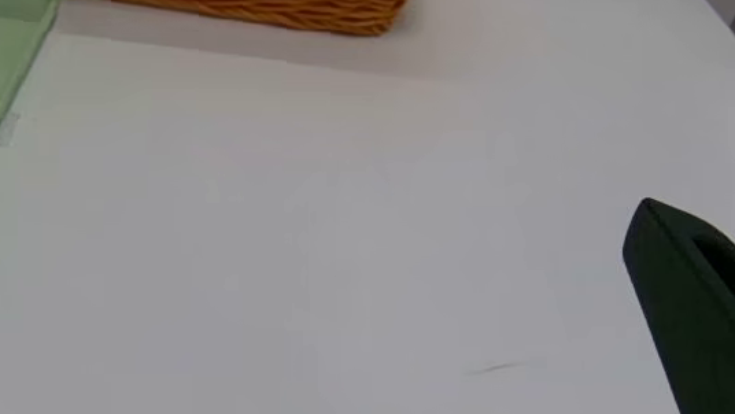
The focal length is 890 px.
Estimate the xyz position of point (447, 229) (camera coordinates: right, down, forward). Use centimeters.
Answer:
(3.1, 1.0, 37.3)

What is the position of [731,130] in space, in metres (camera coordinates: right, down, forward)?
(0.183, -0.038, 0.500)

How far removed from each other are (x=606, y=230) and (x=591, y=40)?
0.197 m

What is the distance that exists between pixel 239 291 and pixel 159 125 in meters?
0.112

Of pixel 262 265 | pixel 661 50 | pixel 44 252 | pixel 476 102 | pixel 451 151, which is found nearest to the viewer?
pixel 44 252

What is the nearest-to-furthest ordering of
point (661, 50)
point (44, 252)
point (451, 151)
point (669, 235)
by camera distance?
1. point (669, 235)
2. point (44, 252)
3. point (451, 151)
4. point (661, 50)

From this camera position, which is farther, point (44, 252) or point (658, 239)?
point (44, 252)

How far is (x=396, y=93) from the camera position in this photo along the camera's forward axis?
46.0 centimetres

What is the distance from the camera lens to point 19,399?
254 mm

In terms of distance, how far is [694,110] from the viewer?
1.674 feet

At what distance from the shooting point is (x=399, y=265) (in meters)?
0.348

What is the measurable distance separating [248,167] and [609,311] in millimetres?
154

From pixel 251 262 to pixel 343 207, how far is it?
0.183 ft

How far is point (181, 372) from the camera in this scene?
0.914 feet

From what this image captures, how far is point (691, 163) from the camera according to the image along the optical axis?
46.1cm

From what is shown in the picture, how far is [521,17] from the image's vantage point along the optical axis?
56.9cm

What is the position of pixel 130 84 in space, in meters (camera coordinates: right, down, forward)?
(-0.113, -0.059, 0.416)

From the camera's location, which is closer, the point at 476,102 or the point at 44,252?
the point at 44,252

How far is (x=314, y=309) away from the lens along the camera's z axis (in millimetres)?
316

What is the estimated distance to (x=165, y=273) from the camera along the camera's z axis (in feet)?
1.033

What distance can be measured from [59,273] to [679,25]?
1.467ft

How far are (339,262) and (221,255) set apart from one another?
0.045 m
